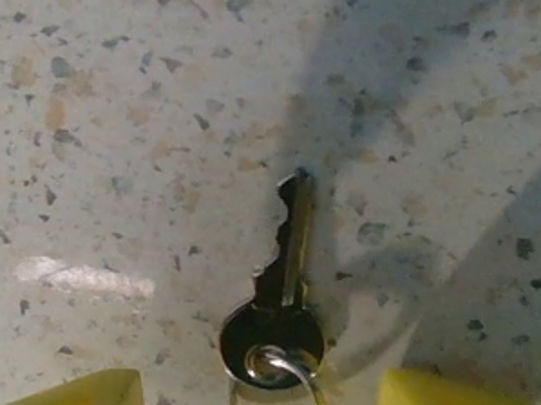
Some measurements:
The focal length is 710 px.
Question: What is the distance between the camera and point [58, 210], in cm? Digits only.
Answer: 10.0

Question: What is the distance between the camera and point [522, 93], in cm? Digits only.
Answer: 7.9

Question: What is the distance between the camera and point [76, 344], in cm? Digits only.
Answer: 10.7

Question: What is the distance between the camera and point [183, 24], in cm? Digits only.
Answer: 8.6

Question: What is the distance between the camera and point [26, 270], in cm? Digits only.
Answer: 10.5

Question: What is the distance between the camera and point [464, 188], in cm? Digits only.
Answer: 8.5

